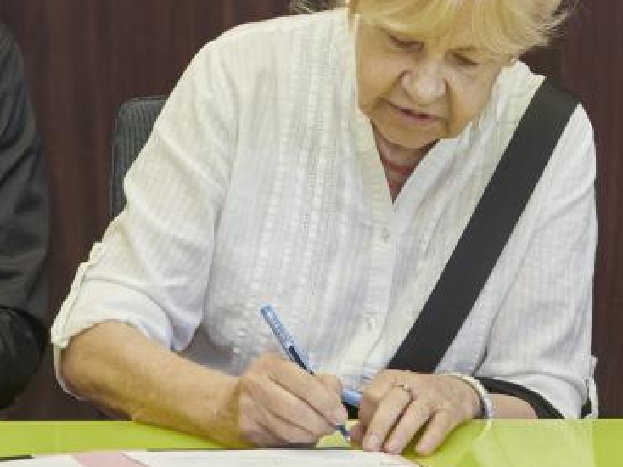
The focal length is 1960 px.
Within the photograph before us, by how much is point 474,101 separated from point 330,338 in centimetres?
37

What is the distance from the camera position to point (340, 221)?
2.48 meters

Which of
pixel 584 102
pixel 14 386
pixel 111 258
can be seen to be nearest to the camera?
pixel 111 258

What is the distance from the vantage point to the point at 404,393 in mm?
2023

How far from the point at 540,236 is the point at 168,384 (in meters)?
0.57

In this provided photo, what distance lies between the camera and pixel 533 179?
8.05ft

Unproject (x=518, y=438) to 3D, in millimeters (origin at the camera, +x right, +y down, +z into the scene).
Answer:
(213, 211, 2027)

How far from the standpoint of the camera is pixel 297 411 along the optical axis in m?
1.97

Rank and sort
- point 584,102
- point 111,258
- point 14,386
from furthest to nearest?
point 584,102 > point 14,386 > point 111,258

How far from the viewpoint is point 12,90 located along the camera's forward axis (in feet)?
10.0

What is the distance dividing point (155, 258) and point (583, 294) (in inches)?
21.1

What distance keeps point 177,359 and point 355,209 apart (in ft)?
1.24

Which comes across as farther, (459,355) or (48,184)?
(48,184)

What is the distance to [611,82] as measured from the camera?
11.5 ft

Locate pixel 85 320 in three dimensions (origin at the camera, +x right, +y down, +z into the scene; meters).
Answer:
(-0.27, 0.10, 2.36)

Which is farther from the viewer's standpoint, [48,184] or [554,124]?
[48,184]

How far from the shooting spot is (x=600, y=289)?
140 inches

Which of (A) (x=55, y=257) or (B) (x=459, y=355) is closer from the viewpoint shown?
(B) (x=459, y=355)

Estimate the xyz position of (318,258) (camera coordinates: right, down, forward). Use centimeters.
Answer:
(1, 3, 247)

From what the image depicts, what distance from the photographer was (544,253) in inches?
96.8

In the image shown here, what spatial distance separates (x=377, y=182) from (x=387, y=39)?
239 mm

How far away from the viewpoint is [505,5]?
2228mm

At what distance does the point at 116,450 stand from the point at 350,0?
28.1 inches
